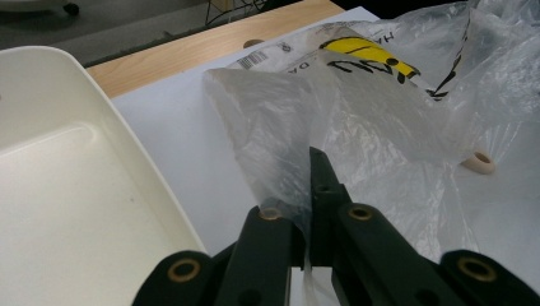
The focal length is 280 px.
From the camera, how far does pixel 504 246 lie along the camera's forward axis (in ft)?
0.941

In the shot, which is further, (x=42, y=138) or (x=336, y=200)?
(x=42, y=138)

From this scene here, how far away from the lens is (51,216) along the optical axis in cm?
24.4

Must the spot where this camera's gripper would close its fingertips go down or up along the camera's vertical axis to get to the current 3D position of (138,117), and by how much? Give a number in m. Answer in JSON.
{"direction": "up", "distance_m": 0.049}

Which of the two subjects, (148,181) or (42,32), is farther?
(42,32)

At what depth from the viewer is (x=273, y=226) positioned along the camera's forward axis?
0.228ft

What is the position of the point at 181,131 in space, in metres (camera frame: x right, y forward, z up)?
(-0.103, 0.320, 0.025)

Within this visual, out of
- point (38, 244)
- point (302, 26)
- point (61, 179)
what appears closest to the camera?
point (38, 244)

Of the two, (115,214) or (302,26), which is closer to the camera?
(115,214)

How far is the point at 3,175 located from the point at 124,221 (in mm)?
126

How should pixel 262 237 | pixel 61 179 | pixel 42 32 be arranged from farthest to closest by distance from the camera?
pixel 42 32, pixel 61 179, pixel 262 237

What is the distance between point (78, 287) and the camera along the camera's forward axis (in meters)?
0.216

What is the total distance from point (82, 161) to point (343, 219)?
11.59 inches

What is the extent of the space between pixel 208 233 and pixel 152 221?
5.2 cm

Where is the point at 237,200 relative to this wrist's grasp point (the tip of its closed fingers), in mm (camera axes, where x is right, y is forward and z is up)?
(-43, 166, -41)

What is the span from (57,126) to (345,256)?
0.331 meters

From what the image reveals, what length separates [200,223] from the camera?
262mm

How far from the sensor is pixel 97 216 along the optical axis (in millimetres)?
249

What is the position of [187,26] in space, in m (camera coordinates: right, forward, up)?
(-0.457, 1.522, 0.703)

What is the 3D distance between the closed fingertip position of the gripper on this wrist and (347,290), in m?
0.053

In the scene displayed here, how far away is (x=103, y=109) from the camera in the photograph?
241 millimetres

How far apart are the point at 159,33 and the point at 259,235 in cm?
163.6

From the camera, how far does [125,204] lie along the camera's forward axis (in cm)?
25.8

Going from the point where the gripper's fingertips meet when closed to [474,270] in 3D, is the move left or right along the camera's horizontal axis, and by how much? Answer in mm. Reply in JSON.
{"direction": "right", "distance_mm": 33}

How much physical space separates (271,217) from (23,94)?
0.970 ft

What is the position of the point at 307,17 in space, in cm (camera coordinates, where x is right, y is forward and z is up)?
(7.4, 55.1, 27.2)

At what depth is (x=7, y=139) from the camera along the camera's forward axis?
26.6cm
